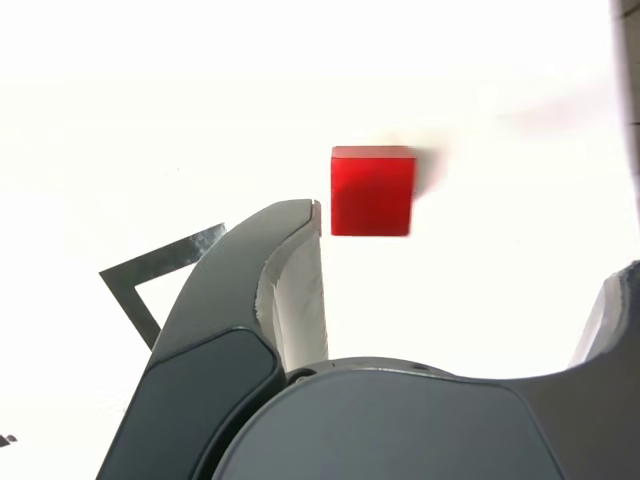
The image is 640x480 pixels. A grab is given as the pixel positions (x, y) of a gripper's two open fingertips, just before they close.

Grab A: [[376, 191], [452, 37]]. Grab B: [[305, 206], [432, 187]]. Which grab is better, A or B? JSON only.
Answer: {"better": "B", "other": "finger_hits_object"}

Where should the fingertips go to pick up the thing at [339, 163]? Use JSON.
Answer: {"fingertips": [[312, 182], [424, 183]]}

